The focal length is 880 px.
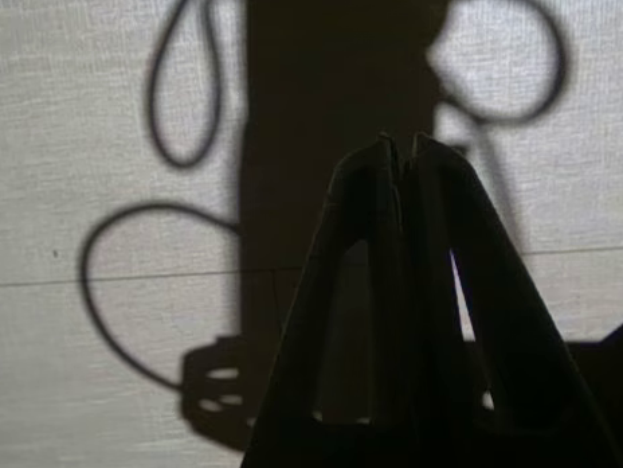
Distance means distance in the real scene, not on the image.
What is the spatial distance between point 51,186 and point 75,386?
0.128m

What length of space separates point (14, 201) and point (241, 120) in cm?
13.3

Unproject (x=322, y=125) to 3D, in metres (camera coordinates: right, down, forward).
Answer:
(0.006, -0.056, 0.449)

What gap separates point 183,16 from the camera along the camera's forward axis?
16.83 inches

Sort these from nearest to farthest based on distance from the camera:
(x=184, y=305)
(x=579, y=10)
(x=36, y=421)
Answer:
(x=579, y=10) < (x=184, y=305) < (x=36, y=421)

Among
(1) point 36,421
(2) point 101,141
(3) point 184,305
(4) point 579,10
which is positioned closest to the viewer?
(4) point 579,10

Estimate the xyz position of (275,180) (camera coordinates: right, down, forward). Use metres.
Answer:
(-0.019, -0.029, 0.462)

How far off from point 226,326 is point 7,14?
0.203 m

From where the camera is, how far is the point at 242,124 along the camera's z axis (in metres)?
0.450

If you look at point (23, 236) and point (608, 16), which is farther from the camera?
point (23, 236)

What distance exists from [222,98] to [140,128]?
46 mm

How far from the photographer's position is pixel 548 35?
0.425 metres

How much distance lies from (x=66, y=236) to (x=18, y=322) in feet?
0.215

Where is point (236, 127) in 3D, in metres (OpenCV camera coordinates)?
(-0.038, -0.056, 0.450)

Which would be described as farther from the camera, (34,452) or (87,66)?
(34,452)

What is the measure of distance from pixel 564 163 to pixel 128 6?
0.772 feet

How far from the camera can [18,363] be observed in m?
0.519

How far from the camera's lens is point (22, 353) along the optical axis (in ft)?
1.693

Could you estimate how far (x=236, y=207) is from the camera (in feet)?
1.541

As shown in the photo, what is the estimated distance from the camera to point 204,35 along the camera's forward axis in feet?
1.414

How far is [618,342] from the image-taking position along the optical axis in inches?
19.52

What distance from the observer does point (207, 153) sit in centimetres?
45.7

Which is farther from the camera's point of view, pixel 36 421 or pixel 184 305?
pixel 36 421
